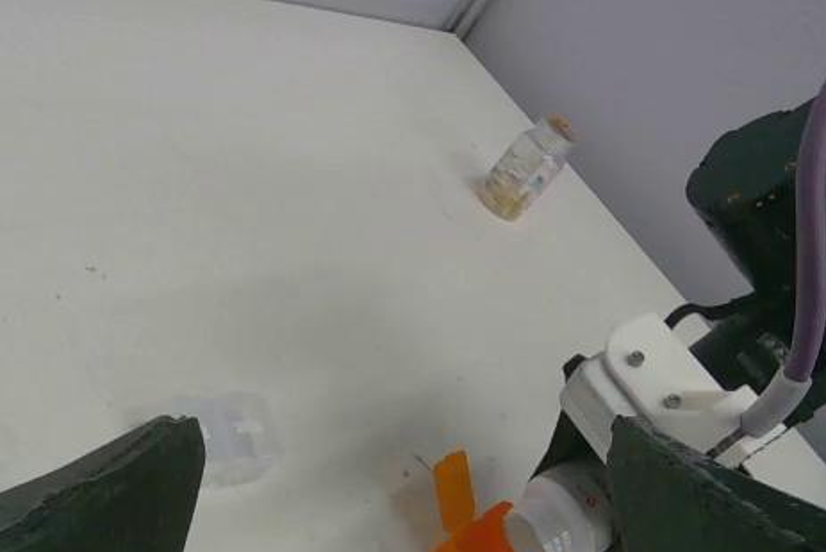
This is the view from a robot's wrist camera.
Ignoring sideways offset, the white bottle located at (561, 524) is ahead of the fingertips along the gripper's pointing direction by 2.9 in.
